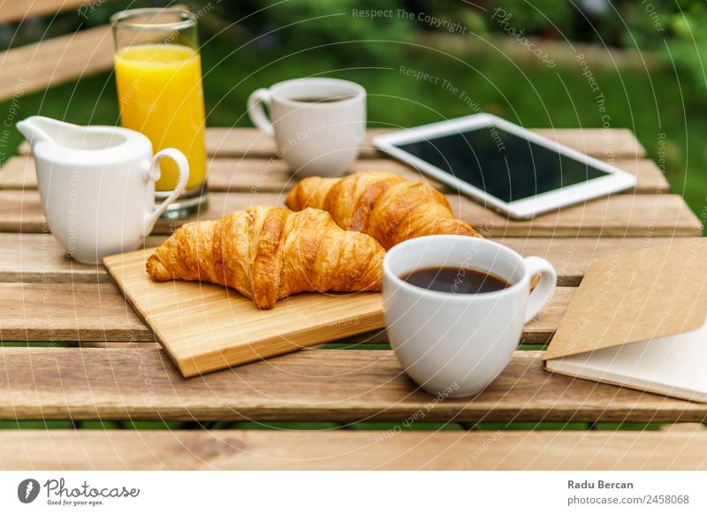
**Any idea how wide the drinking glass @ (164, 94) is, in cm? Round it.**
6 cm

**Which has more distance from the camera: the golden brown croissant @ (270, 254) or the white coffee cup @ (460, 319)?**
the golden brown croissant

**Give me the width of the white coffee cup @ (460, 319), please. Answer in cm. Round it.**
9 cm

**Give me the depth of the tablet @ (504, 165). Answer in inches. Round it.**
36 in

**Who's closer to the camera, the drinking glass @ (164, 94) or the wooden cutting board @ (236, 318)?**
the wooden cutting board

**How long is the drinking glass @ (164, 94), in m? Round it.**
0.14 m

